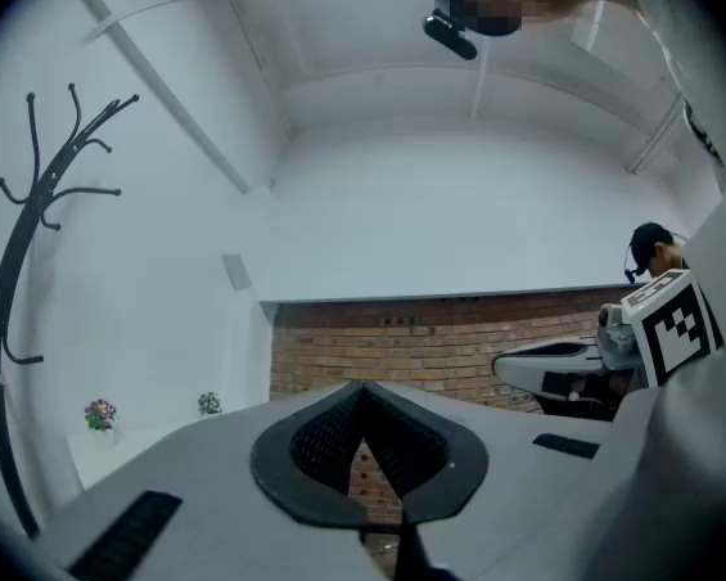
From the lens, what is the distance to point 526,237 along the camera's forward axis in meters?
0.926

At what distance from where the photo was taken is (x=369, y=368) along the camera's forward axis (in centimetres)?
102.2

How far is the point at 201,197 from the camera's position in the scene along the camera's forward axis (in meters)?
0.799

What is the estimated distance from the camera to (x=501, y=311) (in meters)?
0.984

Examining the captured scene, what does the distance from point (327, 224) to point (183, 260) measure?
81.3 cm

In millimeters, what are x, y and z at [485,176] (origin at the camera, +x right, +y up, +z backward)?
(830, 765, -1079)

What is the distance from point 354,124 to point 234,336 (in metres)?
1.967

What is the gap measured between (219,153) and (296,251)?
763 millimetres

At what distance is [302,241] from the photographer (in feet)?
3.745

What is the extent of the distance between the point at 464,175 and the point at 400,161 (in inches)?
17.81

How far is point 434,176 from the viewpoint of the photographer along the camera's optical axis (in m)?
1.128

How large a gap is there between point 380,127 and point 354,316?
1584 mm

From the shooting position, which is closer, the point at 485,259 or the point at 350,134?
the point at 485,259

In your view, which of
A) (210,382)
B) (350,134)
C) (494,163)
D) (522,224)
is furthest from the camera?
(350,134)

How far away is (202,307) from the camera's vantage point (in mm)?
828

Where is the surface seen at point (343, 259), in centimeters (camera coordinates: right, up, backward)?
(-10.6, 17.5, -106.2)

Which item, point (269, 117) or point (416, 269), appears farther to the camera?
point (269, 117)

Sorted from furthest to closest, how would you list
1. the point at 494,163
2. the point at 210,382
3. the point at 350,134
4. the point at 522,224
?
the point at 350,134
the point at 494,163
the point at 522,224
the point at 210,382

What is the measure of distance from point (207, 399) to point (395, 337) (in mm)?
977

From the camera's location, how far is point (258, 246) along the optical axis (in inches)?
43.29

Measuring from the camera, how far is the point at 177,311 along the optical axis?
68.8 cm

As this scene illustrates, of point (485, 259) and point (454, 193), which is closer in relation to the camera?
point (485, 259)

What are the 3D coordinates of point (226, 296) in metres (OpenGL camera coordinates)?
(-0.798, -0.037, -0.999)
